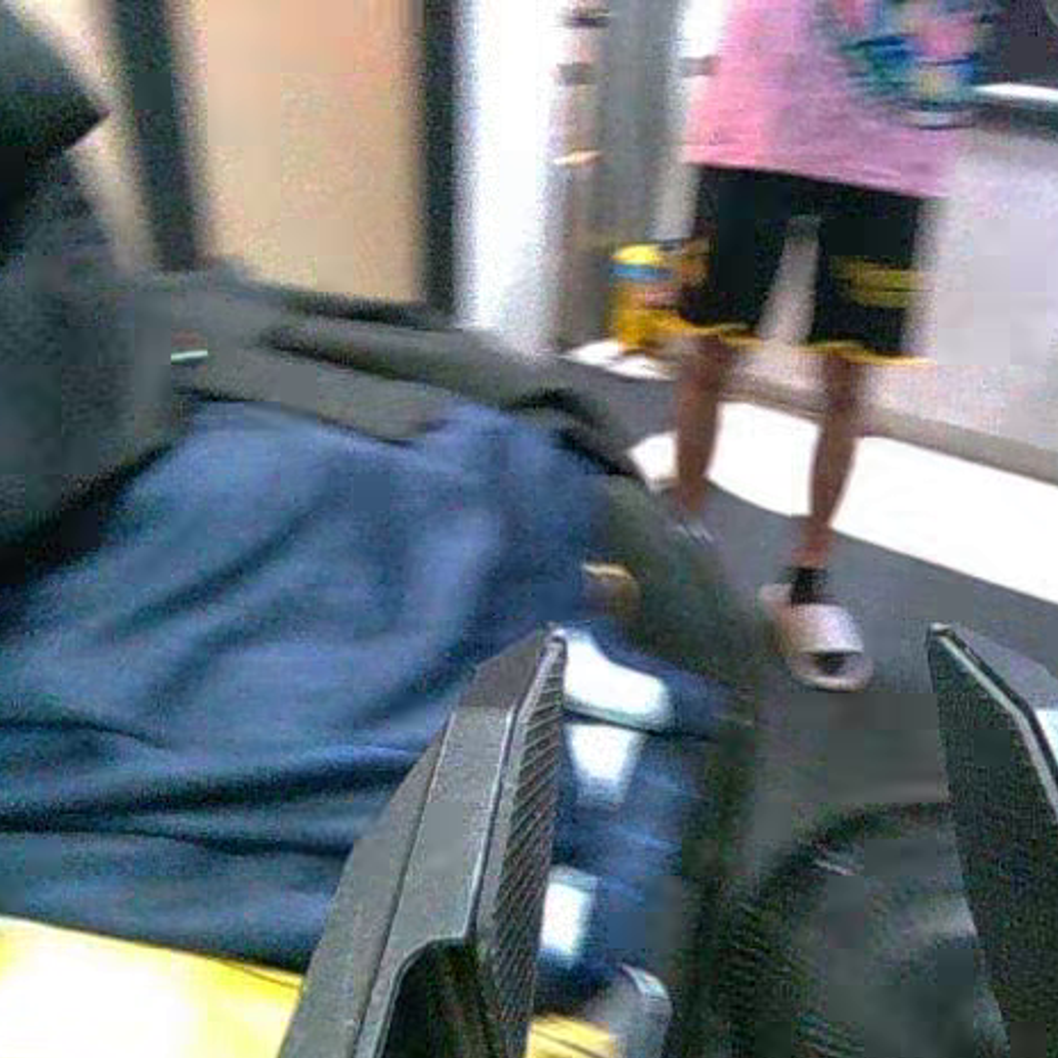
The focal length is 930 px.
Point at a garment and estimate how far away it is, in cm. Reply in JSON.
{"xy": [831, 90], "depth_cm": 103.2}
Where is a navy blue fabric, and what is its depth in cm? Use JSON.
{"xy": [167, 728], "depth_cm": 19.6}
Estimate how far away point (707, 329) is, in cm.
119.1
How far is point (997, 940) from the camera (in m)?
0.091
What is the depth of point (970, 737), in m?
0.098
